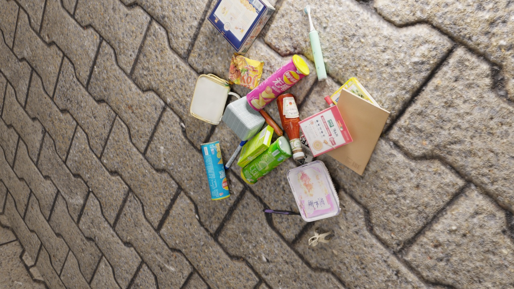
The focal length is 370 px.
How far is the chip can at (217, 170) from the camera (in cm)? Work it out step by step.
Edges: (209, 142), (221, 199)
Actual size across the line of sight ≈ 21.3 cm
Apparent size = sqrt((221 - 209)^2 + (199 - 142)^2) = 58 px
Distance from the camera = focal length * actual size / apparent size = 370 * 21.3 / 58 = 135.9 cm
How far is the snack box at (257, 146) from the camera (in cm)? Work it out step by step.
Edges: (237, 163), (273, 132)
Actual size across the line of sight ≈ 15.8 cm
Apparent size = sqrt((273 - 237)^2 + (163 - 132)^2) = 48 px
Distance from the camera = focal length * actual size / apparent size = 370 * 15.8 / 48 = 121.8 cm
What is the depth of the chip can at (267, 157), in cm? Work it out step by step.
Edges: (242, 178), (289, 144)
Actual size across the line of sight ≈ 19.0 cm
Apparent size = sqrt((289 - 242)^2 + (178 - 144)^2) = 58 px
Distance from the camera = focal length * actual size / apparent size = 370 * 19.0 / 58 = 121.2 cm
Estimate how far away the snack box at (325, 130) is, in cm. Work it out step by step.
Edges: (305, 138), (343, 120)
Actual size across the line of sight ≈ 12.2 cm
Apparent size = sqrt((343 - 305)^2 + (138 - 120)^2) = 42 px
Distance from the camera = focal length * actual size / apparent size = 370 * 12.2 / 42 = 107.5 cm
